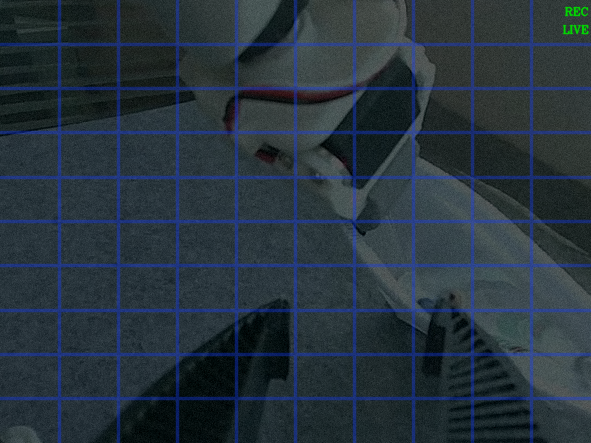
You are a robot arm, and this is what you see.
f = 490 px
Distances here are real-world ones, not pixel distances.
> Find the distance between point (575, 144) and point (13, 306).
about 52 cm
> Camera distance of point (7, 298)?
about 36 cm
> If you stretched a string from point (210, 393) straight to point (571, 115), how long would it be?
about 51 cm
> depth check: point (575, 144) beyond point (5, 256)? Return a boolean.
true
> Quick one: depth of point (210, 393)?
about 10 cm
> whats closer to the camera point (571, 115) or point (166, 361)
point (166, 361)
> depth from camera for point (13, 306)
about 36 cm
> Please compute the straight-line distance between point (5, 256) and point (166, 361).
about 17 cm
